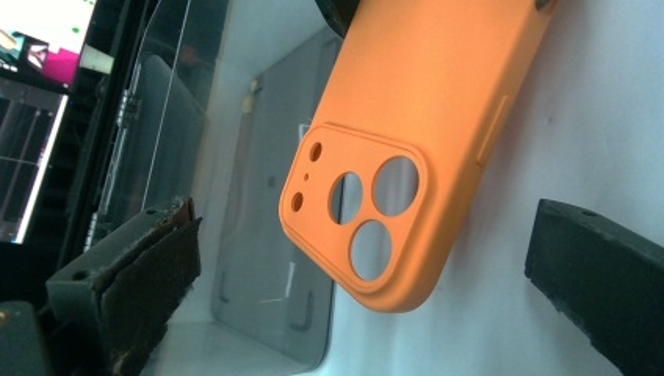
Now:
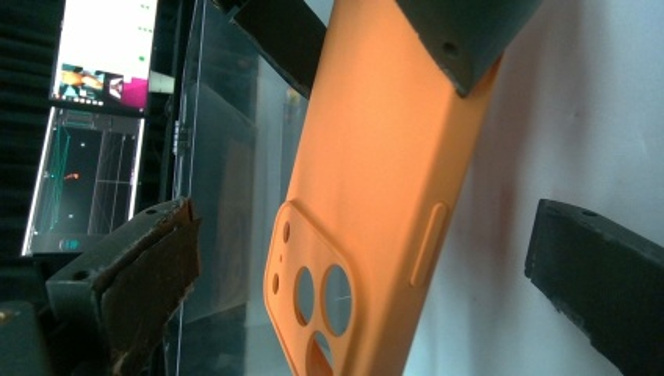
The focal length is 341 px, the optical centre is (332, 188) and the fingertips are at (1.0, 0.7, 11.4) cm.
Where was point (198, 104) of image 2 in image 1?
[152, 76]
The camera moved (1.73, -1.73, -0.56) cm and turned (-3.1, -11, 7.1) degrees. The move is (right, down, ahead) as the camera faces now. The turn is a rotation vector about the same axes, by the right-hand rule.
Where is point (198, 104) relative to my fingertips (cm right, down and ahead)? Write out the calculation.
Match in image 1: (152, 76)
Lens distortion: small
With the camera's turn undone = (152, 76) rotated by (3.1, 11, -7.1) degrees = (214, 83)
Parallax in y = 83 − 104 = -21 px
Pixels from centre = 83 − 188 = -105 px
Depth = (focal length × move down − pixels from centre × move ahead) ÷ parallax = (341 × (-1.73) − (-105) × (-0.56)) ÷ (-21) = (-589.93 − 58.8) ÷ (-21) = -648.73 ÷ (-21) = 30.9 cm
Right of the camera = (x − centre x) × depth ÷ focal length = (198 − 332) × 30.9 ÷ 341 = -12.1 cm
Down from the camera = (y − centre y) × depth ÷ focal length = (104 − 188) × 30.9 ÷ 341 = -7.6 cm
Offset = (right, down, depth) − fingertips = (-12.1, -7.6, 30.9) − (1.0, 0.7, 11.4) = (-13.1, -8.3, 19.5) cm
Would the fingertips close on that exact spot? no
